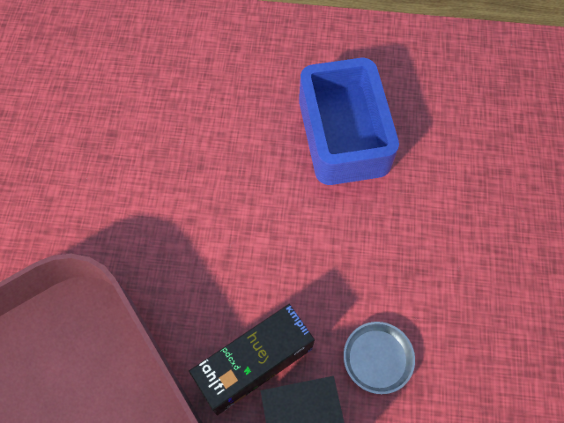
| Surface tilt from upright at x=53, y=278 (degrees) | 0 |
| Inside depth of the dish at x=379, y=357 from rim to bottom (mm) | 7 |
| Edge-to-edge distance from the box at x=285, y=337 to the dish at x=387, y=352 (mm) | 23 |
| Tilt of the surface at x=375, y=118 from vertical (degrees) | 1 |
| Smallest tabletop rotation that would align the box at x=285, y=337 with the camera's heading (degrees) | 55 |
